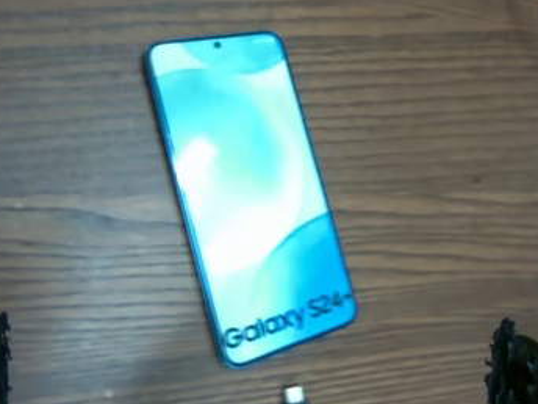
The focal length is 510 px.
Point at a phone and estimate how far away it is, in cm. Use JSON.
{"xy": [249, 188], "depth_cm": 25.0}
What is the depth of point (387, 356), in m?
0.269
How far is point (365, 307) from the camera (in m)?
0.269
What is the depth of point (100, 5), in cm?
24.8
